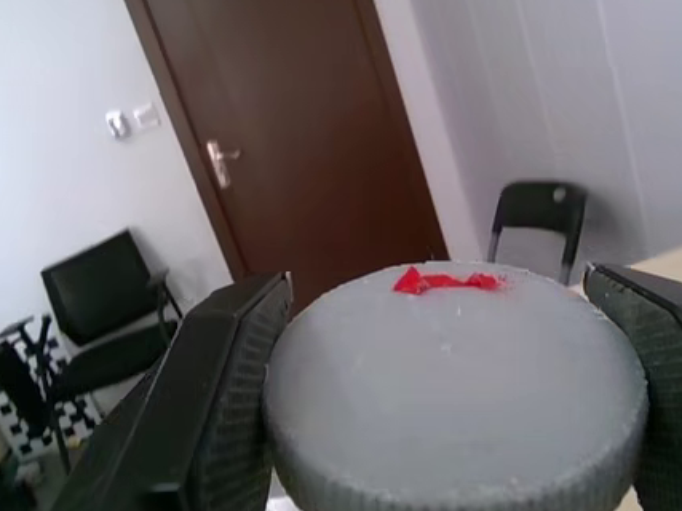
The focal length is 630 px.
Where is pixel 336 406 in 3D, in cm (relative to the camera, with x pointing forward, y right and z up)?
(7.8, 0.0, -1.9)

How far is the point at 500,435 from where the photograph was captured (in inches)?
2.81

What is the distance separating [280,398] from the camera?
0.081m

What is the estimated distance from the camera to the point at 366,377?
8.2 cm

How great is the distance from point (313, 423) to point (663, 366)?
44 mm

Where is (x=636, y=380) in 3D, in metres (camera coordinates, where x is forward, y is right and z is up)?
(0.076, 0.037, -0.016)

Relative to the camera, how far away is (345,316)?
9.5 centimetres

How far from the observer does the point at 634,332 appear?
8.4 cm

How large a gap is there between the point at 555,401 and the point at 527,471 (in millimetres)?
11

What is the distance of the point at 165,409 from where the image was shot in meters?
0.067

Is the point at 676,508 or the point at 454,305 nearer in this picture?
the point at 676,508

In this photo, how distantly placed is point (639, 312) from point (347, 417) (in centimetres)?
4.2

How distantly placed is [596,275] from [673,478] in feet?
0.120

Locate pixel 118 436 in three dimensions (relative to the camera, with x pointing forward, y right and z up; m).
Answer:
(0.065, -0.022, -0.018)

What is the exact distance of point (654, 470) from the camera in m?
0.077

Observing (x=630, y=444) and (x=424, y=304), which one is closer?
(x=630, y=444)

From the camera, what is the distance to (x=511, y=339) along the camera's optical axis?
0.281 feet

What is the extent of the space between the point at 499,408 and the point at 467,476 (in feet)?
0.036

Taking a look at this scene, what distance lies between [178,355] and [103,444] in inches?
0.52

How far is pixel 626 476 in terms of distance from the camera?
71mm
